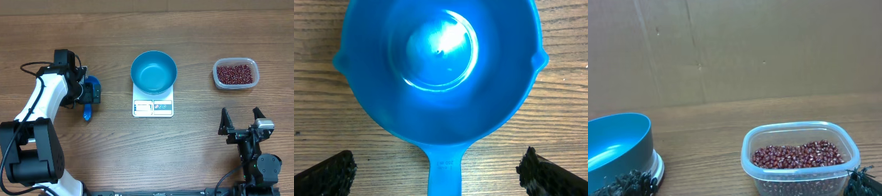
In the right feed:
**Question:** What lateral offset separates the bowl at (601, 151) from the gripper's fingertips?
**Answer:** Left by 27.3 centimeters

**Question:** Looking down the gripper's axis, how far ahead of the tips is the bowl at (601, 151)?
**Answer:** 22.9 centimeters

